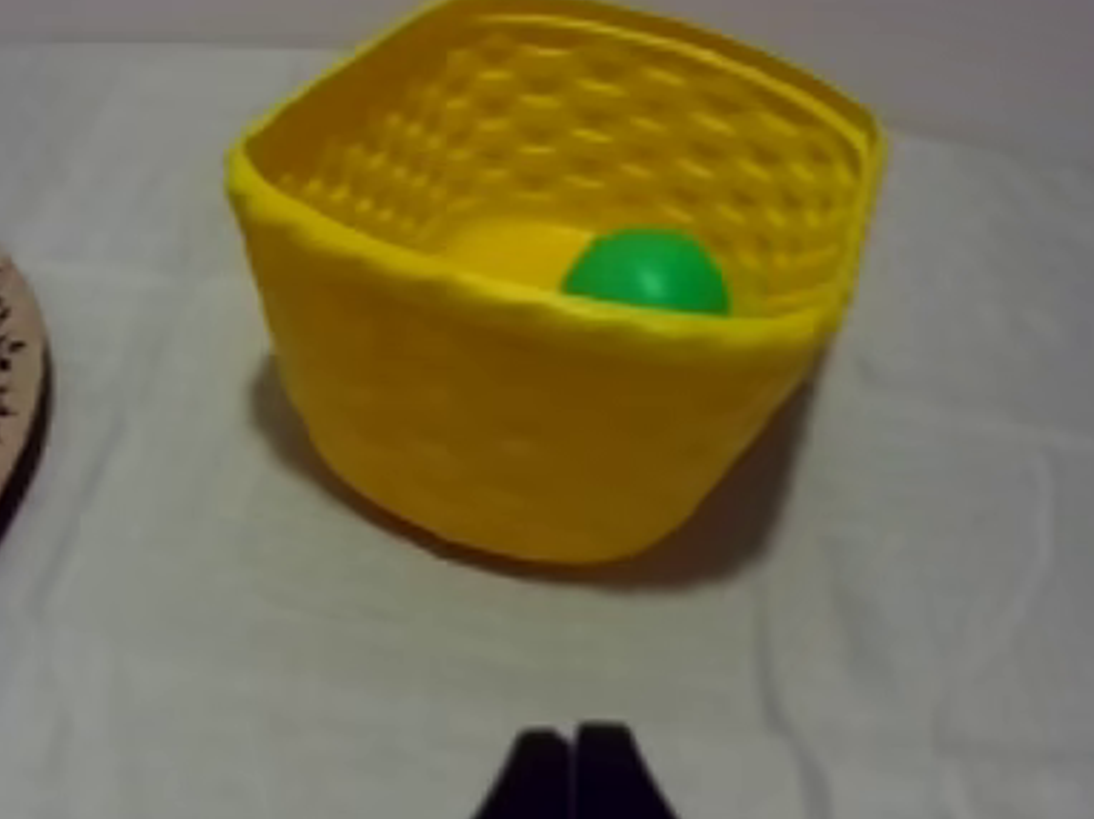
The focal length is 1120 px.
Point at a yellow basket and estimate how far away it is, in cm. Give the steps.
Location: (528, 413)
Edges: (233, 199), (819, 346)
Apparent size = √((819 − 233)² + (346 − 199)²) = 604 px
True size ≈ 16.1 cm
Depth = focal length × true size ÷ apparent size = 1120 × 16.1 ÷ 604 = 29.9 cm
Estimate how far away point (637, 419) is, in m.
0.292
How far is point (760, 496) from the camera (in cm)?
39.0
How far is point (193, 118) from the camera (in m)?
0.511
